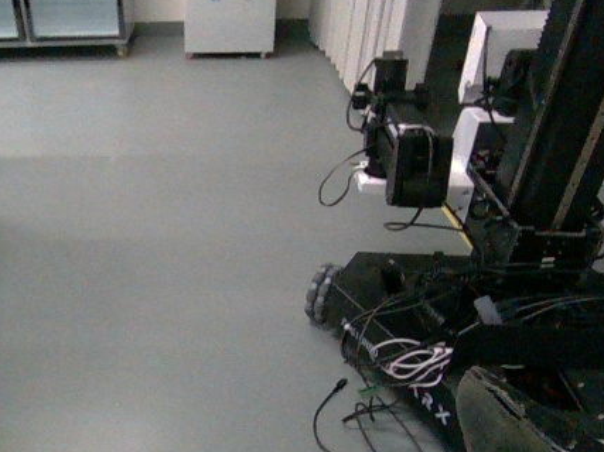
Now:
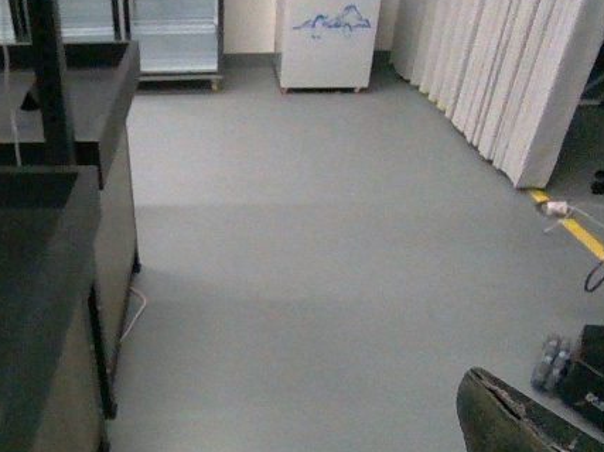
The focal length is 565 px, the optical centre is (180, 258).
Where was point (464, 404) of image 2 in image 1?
on the gripper
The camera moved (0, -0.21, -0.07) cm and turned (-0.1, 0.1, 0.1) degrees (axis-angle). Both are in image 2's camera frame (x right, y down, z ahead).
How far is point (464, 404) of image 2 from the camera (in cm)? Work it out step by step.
Same point in image 1: it moves with the camera, so can't triangulate
Depth ≈ 9.9 cm
